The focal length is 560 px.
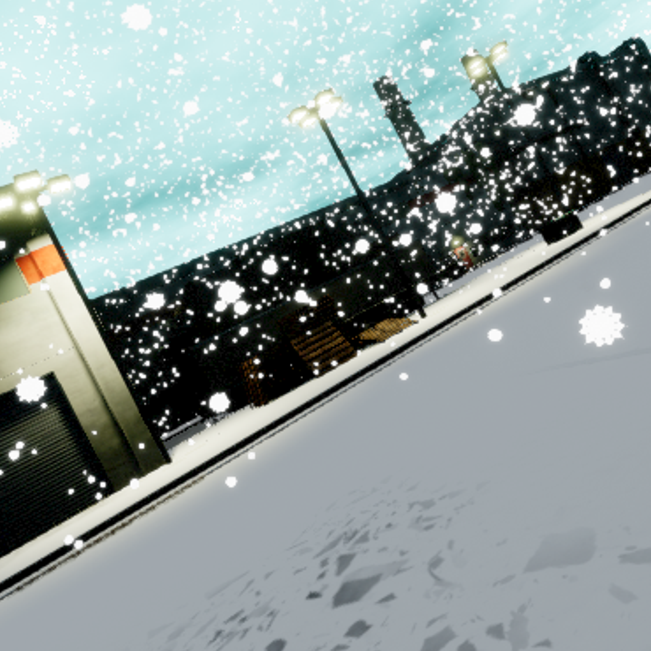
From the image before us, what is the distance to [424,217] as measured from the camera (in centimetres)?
5347

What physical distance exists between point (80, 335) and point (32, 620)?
1216 cm

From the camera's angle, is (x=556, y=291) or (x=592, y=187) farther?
(x=592, y=187)

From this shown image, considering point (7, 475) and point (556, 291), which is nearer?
point (556, 291)

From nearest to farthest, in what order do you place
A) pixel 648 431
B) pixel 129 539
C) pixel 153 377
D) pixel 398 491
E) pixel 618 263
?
1. pixel 648 431
2. pixel 398 491
3. pixel 129 539
4. pixel 618 263
5. pixel 153 377

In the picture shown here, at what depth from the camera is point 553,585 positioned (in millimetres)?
3165

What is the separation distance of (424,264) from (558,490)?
30462mm

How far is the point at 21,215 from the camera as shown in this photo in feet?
64.5

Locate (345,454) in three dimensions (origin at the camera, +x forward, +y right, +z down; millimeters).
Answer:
(8656, 336, 1940)

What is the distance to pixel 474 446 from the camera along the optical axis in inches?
237

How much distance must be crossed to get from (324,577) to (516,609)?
2.08m

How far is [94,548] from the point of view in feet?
40.2

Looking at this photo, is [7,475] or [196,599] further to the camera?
[7,475]

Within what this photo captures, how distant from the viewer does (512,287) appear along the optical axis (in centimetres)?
1880

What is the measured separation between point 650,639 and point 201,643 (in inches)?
145

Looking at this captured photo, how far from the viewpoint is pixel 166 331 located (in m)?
42.6

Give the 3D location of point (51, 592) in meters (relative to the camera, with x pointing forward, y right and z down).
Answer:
(10.16, -4.66, 4.54)

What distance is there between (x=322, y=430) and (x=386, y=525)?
21.5 feet

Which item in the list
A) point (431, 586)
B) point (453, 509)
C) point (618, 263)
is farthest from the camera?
point (618, 263)

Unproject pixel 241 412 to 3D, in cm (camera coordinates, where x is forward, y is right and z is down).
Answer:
(2392, -341, 356)

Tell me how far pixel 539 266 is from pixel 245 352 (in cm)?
1507

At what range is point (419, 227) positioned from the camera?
175 feet

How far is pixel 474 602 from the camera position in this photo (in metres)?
3.41
